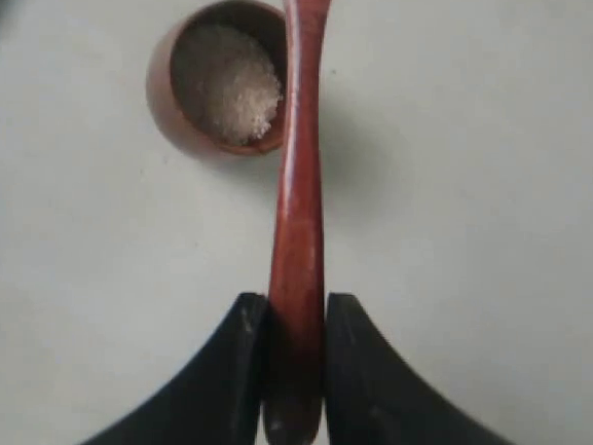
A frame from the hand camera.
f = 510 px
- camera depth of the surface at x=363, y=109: 12 inches
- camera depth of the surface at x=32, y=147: 10 inches
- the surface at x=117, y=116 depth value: 10 inches
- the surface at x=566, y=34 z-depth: 14 inches
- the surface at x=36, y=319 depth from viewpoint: 10 inches
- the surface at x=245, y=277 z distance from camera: 12 inches
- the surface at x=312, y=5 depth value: 4 inches
